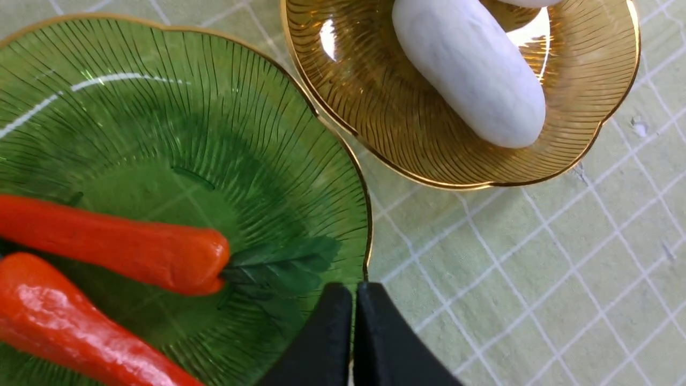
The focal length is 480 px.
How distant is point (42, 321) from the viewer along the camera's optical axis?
9.26 inches

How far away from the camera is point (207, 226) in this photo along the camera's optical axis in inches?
11.53

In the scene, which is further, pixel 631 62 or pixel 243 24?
pixel 631 62

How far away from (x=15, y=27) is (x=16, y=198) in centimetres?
10.2

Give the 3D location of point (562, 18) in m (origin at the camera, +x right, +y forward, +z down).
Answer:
(0.159, 0.356, -0.133)

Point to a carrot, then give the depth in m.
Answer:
[122, 246], 0.250 m

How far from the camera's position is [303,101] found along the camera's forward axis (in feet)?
0.903

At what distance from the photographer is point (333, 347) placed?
0.085 metres

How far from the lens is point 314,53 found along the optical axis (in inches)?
11.80

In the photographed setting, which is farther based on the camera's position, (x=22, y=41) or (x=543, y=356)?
(x=543, y=356)

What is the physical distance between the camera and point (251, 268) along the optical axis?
0.874 ft

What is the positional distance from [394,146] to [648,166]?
0.211 metres

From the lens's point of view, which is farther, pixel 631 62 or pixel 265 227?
pixel 631 62

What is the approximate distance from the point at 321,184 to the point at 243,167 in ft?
0.163

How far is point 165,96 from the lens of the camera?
28.0cm

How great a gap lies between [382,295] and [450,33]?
0.222 m

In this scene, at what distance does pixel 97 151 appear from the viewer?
0.913 ft

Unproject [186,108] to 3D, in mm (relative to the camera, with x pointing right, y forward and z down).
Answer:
(-93, 286, -54)

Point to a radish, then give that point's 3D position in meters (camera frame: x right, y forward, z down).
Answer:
(471, 70), at (0.076, 0.289, -0.077)
